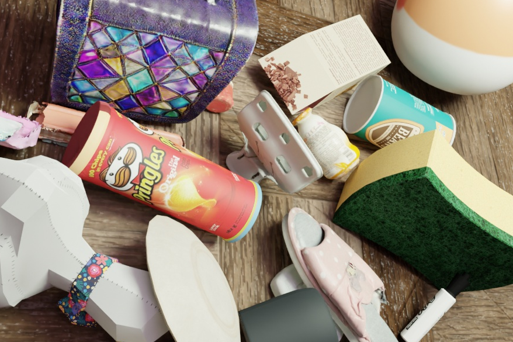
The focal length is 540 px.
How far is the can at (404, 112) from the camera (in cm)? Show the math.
Edge pixels: (353, 91), (451, 144)
Physical size parallel to the image plane ≈ 17.6 cm
Apparent size = √((451 − 353)² + (144 − 91)²) = 111 px
Distance = focal length × physical size / apparent size = 540 × 17.6 / 111 = 85.6 cm
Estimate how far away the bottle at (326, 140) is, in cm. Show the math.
Edge pixels: (305, 109), (348, 174)
Physical size parallel to the image plane ≈ 11.3 cm
Apparent size = √((348 − 305)² + (174 − 109)²) = 78 px
Distance = focal length × physical size / apparent size = 540 × 11.3 / 78 = 78.2 cm
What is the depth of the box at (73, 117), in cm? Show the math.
Edge pixels: (28, 108), (184, 146)
Physical size parallel to the image plane ≈ 19.2 cm
Apparent size = √((184 − 28)² + (146 − 108)²) = 161 px
Distance = focal length × physical size / apparent size = 540 × 19.2 / 161 = 64.4 cm
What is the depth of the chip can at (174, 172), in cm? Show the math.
Edge pixels: (74, 130), (252, 226)
Physical size parallel to the image plane ≈ 23.0 cm
Apparent size = √((252 − 74)² + (226 − 130)²) = 202 px
Distance = focal length × physical size / apparent size = 540 × 23.0 / 202 = 61.5 cm
